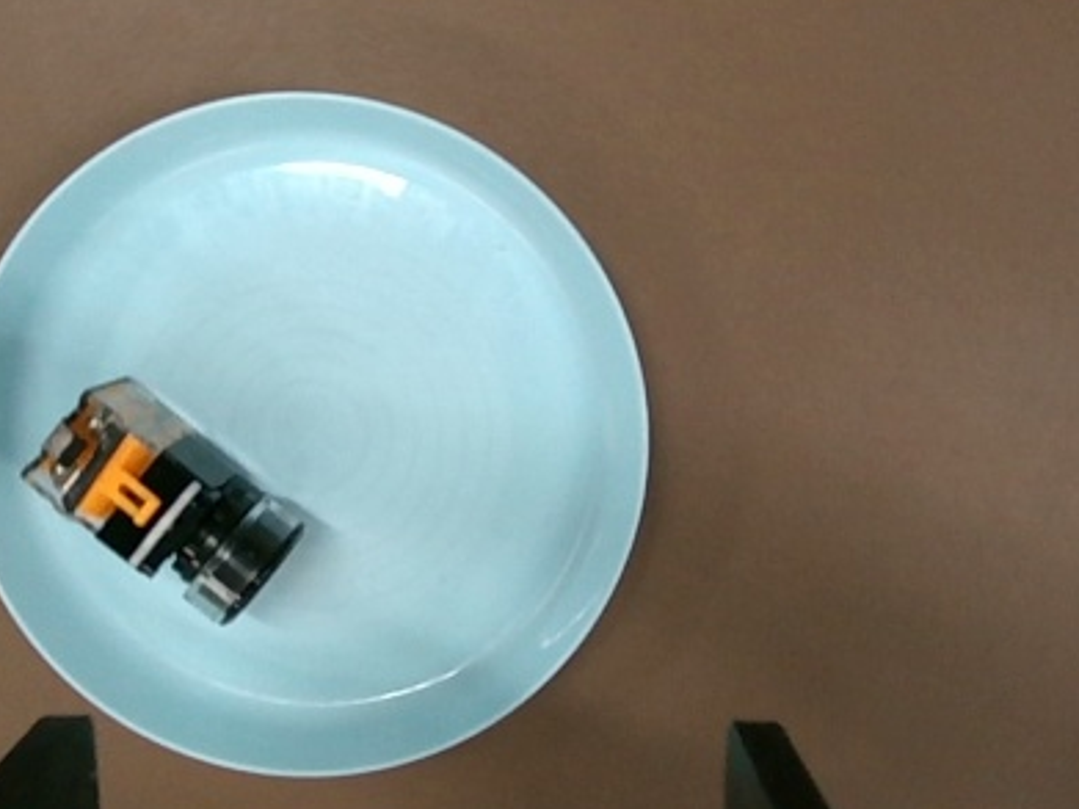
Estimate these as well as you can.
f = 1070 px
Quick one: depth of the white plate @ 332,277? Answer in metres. 0.297 metres.
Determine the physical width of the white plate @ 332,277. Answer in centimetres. It's about 18.6 centimetres across.
